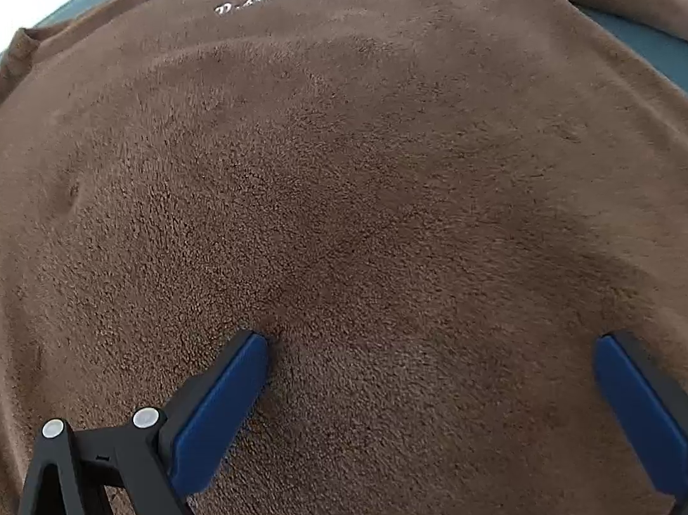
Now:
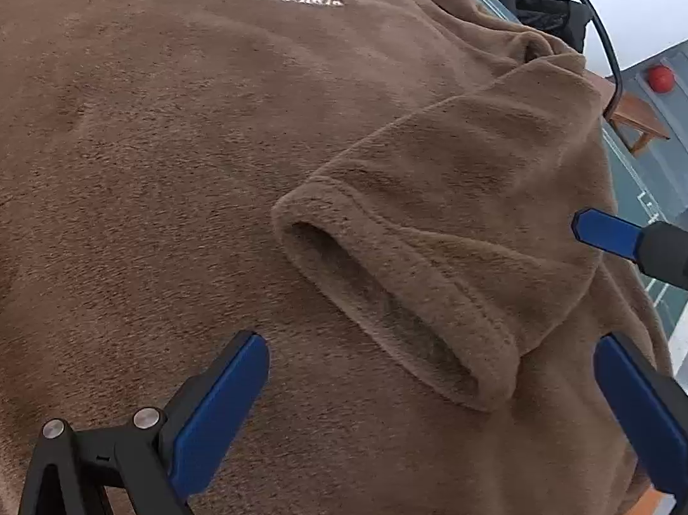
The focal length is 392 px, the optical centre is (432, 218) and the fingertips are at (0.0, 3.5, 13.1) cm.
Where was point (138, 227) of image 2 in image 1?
[124, 273]
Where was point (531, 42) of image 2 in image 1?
out of view
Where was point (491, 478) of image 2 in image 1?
[578, 487]
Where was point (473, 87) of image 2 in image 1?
[476, 0]
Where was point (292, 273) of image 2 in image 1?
[272, 271]
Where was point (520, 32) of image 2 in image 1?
out of view
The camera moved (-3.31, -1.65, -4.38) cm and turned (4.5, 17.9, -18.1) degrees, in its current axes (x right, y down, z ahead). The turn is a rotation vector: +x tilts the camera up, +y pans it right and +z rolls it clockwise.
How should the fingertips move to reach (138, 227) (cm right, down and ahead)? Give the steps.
In image 1: (124, 273)
Lens distortion: too large to triangulate
Depth by eye ≈ 11.1 cm
Right of the camera ≈ -10.5 cm
Down from the camera ≈ 0.3 cm
Offset = (right, down, depth) - fingertips = (-10.5, 0.3, 11.1) - (0.0, 3.5, 13.1) = (-10.5, -3.2, -2.0) cm
Between the fingers? no
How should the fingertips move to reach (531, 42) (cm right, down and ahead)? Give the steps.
In image 1: out of view, so can't triangulate
Depth by eye ≈ 29.3 cm
Right of the camera ≈ 8.2 cm
Down from the camera ≈ -14.5 cm
Offset = (right, down, depth) - fingertips = (8.2, -14.5, 29.3) - (0.0, 3.5, 13.1) = (8.2, -18.0, 16.2) cm
Between the fingers? no
